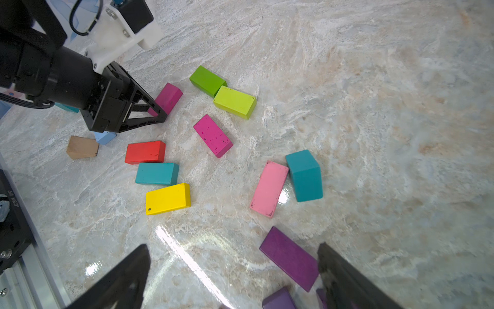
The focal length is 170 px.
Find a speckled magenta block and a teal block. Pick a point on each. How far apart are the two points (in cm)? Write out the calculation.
Speckled magenta block: at (208, 130), depth ≈ 25.3 cm
Teal block: at (304, 166), depth ≈ 19.8 cm
Offset in the image plane ≈ 12.7 cm
Depth offset = 25.3 - 19.8 = 5.5 cm
Straight-line distance = sqrt(offset in the image plane^2 + depth offset^2) = sqrt(12.7^2 + 5.5^2) = 13.8 cm
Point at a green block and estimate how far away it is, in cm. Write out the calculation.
Pixel: (204, 79)
Opposite edges: (202, 90), (213, 73)
Span in the image = sqrt((213 - 202)^2 + (90 - 73)^2) = 20 px
Physical span ≈ 3.2 cm
Depth = focal length * physical span / span in the image = 170 * 3.2 / 20 = 27.2 cm
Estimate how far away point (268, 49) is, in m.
0.290
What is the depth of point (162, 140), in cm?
28.5
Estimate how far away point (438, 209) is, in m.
0.179
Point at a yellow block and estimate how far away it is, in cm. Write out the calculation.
Pixel: (168, 198)
Opposite edges: (146, 204), (190, 194)
Span in the image = sqrt((190 - 146)^2 + (204 - 194)^2) = 45 px
Physical span ≈ 6.3 cm
Depth = focal length * physical span / span in the image = 170 * 6.3 / 45 = 23.8 cm
